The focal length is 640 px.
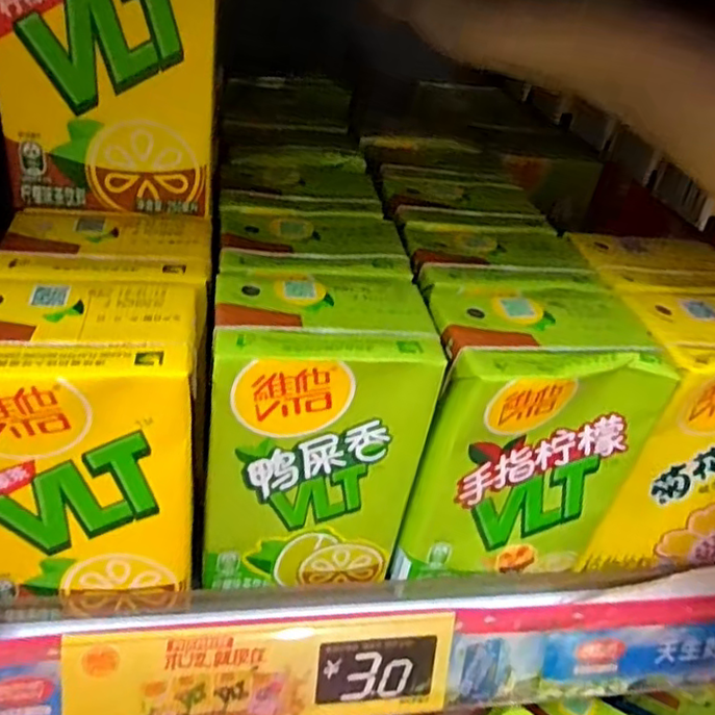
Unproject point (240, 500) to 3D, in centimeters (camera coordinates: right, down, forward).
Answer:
(-3.6, 4.3, 19.9)

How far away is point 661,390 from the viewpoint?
0.193 metres

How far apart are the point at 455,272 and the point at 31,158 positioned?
0.465 feet

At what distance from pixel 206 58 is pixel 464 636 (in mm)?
212

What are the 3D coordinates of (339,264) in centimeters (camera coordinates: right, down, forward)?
(-0.6, -3.1, 20.8)

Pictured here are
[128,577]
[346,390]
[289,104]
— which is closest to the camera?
[346,390]

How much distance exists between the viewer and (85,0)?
0.556 feet

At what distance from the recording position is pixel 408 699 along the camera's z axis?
241 millimetres

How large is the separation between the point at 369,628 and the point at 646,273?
0.517ft

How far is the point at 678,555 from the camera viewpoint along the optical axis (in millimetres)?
252

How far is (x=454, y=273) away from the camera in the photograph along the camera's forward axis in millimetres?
215

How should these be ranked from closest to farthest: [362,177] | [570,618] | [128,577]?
[128,577] → [570,618] → [362,177]

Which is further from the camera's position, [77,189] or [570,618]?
[570,618]

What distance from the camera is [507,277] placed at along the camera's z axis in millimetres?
218

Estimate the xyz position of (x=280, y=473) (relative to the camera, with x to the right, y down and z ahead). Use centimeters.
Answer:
(-2.4, 3.4, 19.5)

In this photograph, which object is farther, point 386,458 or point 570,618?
point 570,618

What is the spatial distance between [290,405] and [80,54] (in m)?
0.120

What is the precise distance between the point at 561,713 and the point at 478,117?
0.974 feet

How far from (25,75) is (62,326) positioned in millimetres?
80

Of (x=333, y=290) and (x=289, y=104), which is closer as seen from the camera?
(x=333, y=290)

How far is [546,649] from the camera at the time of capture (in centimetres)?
24.7

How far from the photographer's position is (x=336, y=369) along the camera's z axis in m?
0.172

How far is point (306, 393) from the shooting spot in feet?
0.579
